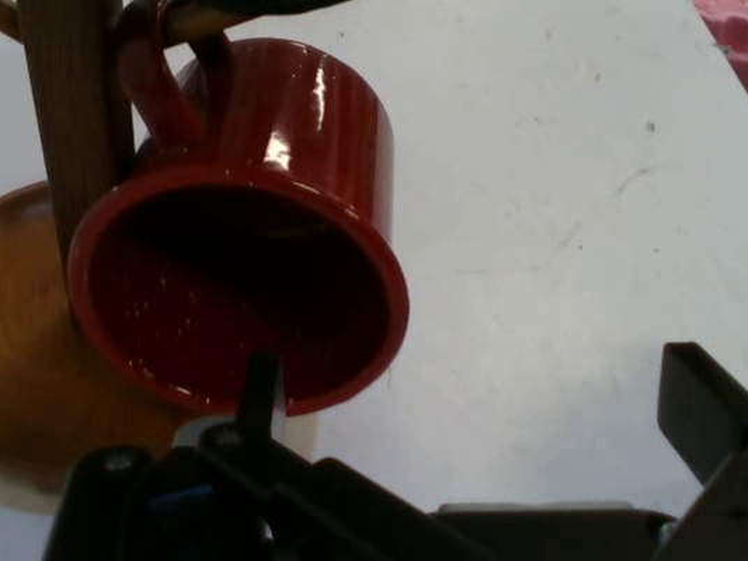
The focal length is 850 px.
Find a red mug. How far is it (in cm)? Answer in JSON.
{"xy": [239, 246], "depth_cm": 33.3}
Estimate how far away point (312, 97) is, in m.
0.259
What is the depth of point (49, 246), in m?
0.353
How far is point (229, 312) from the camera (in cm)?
30.8
